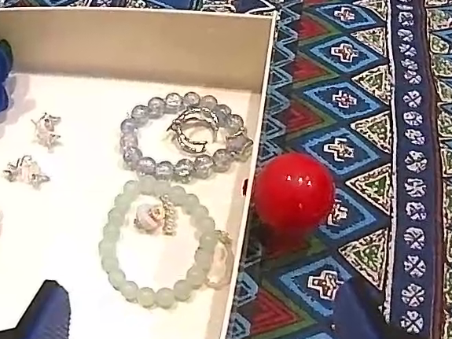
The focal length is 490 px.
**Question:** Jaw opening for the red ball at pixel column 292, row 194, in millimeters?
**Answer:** Around 33 mm across.

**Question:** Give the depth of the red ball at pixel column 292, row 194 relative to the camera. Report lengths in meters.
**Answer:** The red ball at pixel column 292, row 194 sits about 0.186 m away.

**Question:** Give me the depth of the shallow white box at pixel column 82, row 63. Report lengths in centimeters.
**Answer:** Roughly 27.9 cm.

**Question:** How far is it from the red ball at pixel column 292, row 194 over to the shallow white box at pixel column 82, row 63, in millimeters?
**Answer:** Just about 158 mm.

